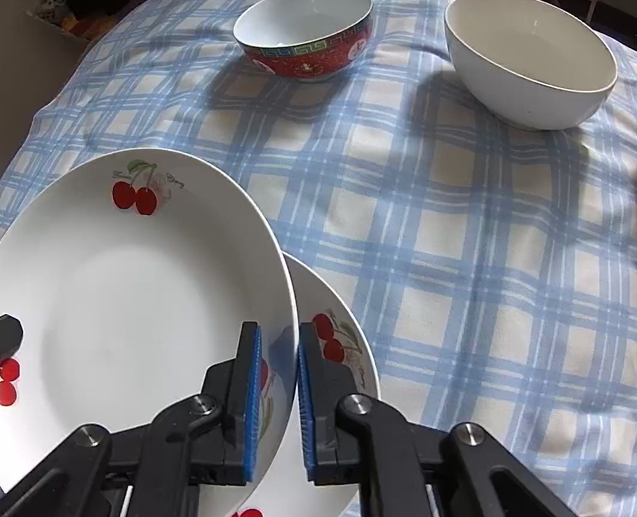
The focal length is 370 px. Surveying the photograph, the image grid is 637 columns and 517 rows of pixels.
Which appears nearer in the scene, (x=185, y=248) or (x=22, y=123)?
(x=185, y=248)

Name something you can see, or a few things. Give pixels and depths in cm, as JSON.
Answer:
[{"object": "red patterned bowl", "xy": [304, 29], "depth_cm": 27.1}, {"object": "plain white bowl", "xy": [530, 56], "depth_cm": 23.2}]

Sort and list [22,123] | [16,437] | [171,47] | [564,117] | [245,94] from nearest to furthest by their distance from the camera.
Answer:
[16,437] < [564,117] < [245,94] < [171,47] < [22,123]

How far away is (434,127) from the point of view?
0.762 feet

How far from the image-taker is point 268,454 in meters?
0.106

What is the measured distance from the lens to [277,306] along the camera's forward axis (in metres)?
0.121

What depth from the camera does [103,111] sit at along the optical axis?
0.302 meters

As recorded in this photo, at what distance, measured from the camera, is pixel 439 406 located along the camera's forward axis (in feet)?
0.594

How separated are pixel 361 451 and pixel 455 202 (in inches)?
6.95

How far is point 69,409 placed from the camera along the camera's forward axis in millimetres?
144

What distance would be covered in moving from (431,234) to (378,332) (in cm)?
6.4

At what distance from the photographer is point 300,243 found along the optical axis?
0.220 m

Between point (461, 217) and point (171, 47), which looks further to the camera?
point (171, 47)

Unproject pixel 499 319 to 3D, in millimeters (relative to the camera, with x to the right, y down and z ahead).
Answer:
(103, 35, 188)

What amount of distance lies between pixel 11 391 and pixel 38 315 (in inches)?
1.92

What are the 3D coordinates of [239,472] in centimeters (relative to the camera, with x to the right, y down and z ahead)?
(-1.5, 4.5, 6.6)

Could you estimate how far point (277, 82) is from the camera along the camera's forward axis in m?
0.271

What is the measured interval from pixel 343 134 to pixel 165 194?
125 mm
